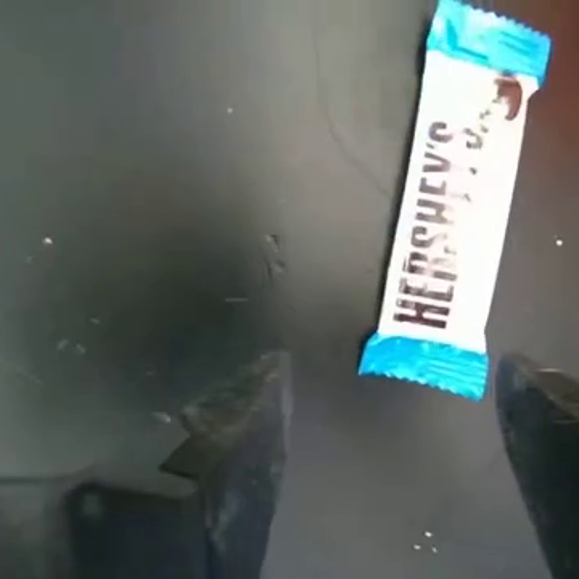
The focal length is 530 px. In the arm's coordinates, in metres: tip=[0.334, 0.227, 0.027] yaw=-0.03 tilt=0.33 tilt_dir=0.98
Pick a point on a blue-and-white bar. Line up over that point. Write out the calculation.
Blue-and-white bar: pixel (455, 225)
Where the gripper would land: (373, 353)
Gap right in the picture ≈ 0.022 m
Gap up in the picture ≈ 0.033 m
Picture right, in the arm's axes = (cos(yaw), sin(yaw)) = (cos(-0.03), sin(-0.03)) = (1.000, -0.030)
Picture up, in the arm's axes = (-sin(yaw), cos(yaw)) = (0.030, 1.000)
Move = gap right × picture right + gap up × picture up = 0.022 × (1.000, -0.030) + 0.033 × (0.030, 1.000) = (0.023, 0.032) m
Goal = tip + move = (0.334, 0.227) + (0.023, 0.032) = (0.357, 0.259) m
Distance to move = √(0.023² + 0.032²) = 0.039 m
Lined up before moving (within 0.02 m)? 0.039 ≥ 0.02, so no
